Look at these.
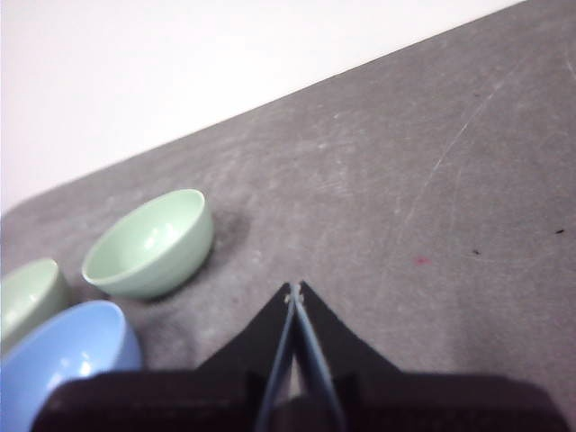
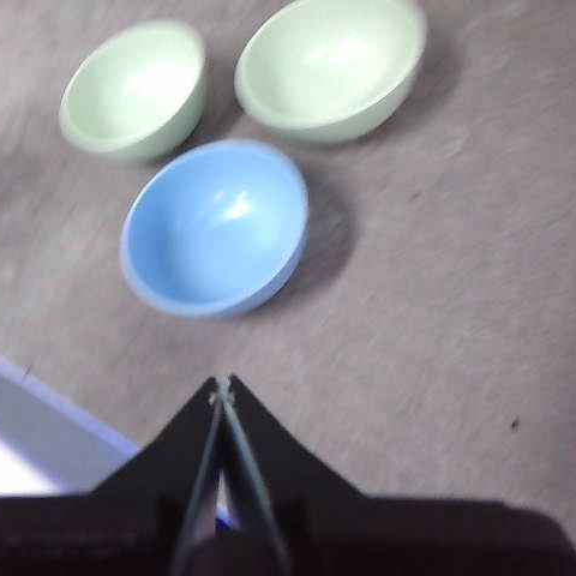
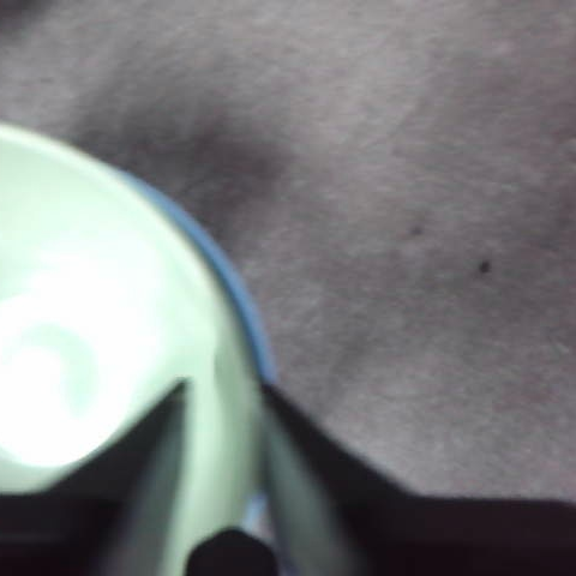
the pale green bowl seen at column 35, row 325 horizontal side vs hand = left
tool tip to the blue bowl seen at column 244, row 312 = 20 mm
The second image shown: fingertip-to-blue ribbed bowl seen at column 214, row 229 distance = 304 mm
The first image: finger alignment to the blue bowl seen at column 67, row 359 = left 190 mm, down 164 mm
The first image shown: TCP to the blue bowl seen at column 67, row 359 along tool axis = 160 mm
